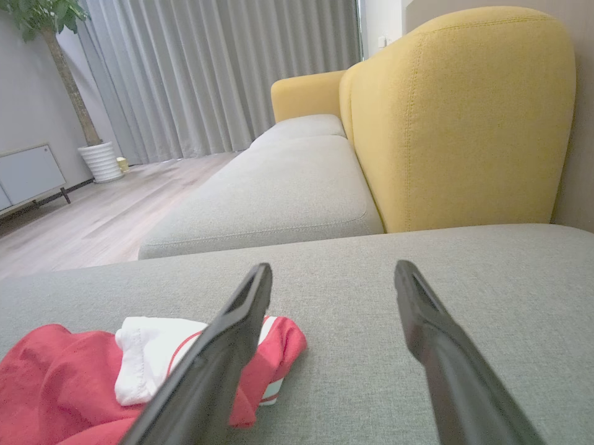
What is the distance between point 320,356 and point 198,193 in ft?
2.48

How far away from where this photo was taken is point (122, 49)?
12.167 ft

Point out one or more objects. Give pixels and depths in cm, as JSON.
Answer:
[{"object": "potted plant", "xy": [100, 161], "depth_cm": 335.1}, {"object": "sofa", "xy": [279, 203], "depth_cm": 72.7}]

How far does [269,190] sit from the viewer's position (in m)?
0.81

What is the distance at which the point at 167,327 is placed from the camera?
0.22 m

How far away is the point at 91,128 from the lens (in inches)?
131.57

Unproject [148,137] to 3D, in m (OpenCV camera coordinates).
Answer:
(-1.831, -1.050, 4.061)

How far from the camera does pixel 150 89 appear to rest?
385.0 centimetres

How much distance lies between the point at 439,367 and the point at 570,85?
24.19 inches

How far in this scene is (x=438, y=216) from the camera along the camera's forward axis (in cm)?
55.7

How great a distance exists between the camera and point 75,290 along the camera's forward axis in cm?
46.5

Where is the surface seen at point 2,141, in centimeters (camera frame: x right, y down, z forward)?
(-239.9, -66.0, 267.5)

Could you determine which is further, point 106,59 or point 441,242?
point 106,59

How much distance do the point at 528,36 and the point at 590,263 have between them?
356 millimetres

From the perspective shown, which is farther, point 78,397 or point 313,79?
point 313,79

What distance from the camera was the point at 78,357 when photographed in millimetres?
230

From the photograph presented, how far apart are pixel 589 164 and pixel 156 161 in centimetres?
440.1

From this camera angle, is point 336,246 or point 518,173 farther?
point 518,173
